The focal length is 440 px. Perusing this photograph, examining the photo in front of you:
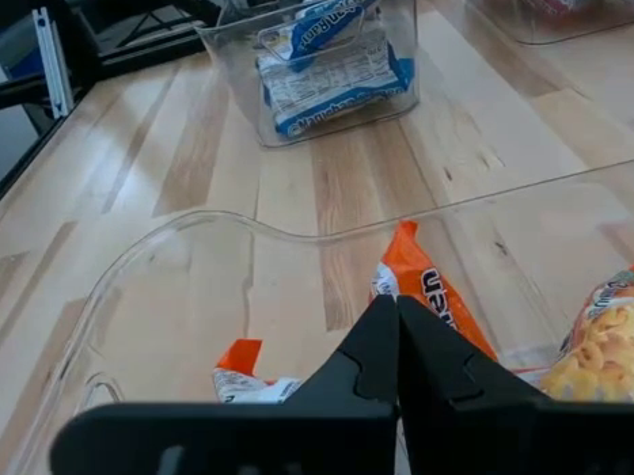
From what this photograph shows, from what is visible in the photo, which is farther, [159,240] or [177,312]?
[159,240]

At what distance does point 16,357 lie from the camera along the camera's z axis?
0.262 meters

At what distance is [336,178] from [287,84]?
0.318 ft

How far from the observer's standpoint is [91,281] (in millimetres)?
305

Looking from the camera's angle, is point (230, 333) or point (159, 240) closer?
point (230, 333)

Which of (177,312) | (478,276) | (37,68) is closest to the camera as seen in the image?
(478,276)

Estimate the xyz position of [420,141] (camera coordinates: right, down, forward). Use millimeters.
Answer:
(80, -74, 336)

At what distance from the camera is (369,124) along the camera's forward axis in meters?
0.382

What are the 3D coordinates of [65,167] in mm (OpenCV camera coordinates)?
(-263, -73, 481)

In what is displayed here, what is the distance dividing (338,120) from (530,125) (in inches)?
6.36

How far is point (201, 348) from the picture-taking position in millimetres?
228

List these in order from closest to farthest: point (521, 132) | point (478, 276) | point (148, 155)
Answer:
point (478, 276), point (521, 132), point (148, 155)

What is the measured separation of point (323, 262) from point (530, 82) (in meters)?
0.250

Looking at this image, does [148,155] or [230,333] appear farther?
[148,155]

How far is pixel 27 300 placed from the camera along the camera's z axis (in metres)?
0.308

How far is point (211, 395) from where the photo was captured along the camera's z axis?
0.202 m

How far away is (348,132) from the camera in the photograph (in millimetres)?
381

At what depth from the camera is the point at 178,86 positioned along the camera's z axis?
58.3 centimetres

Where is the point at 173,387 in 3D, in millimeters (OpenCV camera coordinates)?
(-68, 71, 212)

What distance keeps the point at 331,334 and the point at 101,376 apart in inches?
4.78

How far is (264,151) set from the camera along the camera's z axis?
395mm

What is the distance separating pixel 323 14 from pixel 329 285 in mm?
215

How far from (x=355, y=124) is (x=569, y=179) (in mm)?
191
